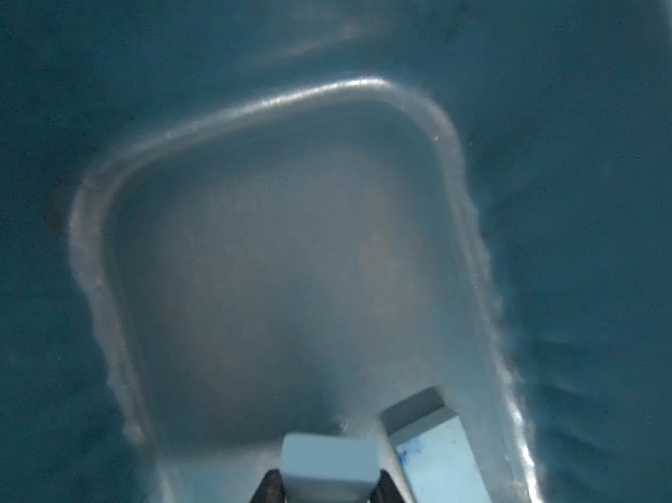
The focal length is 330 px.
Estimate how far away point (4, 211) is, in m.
0.086
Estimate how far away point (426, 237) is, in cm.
11.8
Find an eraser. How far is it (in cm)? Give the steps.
Location: (327, 465)
Edges: (280, 473), (378, 483)
Size in pixels = √((378 − 280)² + (483 − 473)²) = 99 px
True size ≈ 2.5 cm
Distance = focal length × true size ÷ size in pixels = 330 × 2.5 ÷ 99 = 8.3 cm
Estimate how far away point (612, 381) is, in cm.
8.8
